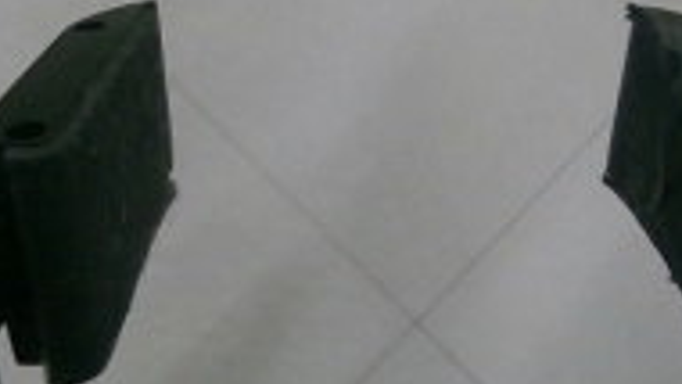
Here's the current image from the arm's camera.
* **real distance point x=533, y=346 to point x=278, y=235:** 5.4 cm
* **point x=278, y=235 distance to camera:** 15.7 cm
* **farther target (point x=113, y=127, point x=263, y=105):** point x=263, y=105
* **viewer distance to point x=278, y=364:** 14.8 cm
